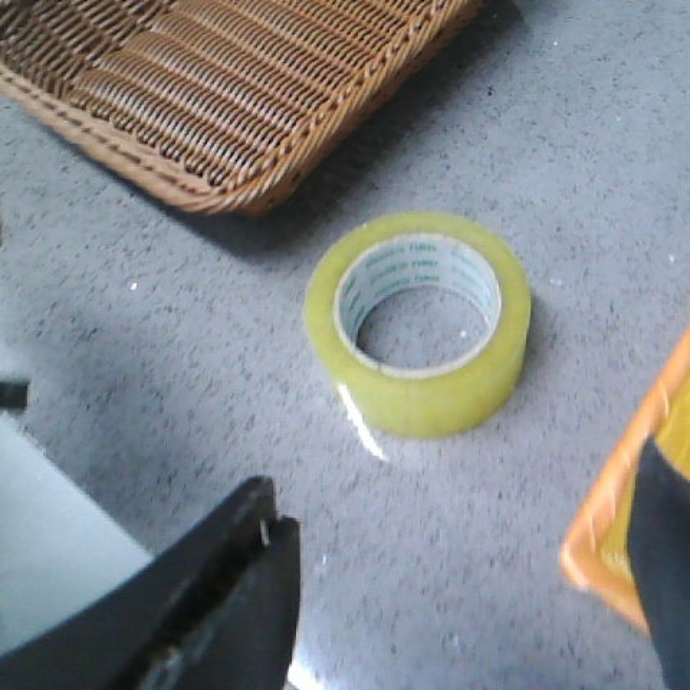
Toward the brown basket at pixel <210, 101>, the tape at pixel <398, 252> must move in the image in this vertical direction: up.
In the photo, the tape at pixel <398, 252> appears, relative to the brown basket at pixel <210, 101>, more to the right.
